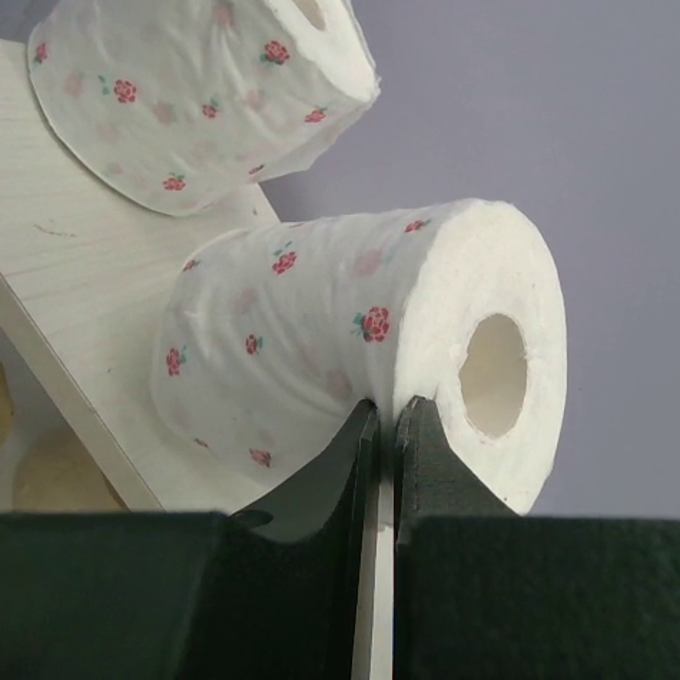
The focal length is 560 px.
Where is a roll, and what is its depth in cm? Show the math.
Pixel: (188, 96)
Edges: (40, 104), (370, 104)
Span in the image = 370 - 40 = 330 px
True span ≈ 14.5 cm
Depth = focal length * true span / span in the image = 560 * 14.5 / 330 = 24.6 cm
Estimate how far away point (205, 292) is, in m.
0.180
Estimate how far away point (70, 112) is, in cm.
24.2
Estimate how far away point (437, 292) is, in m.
0.142
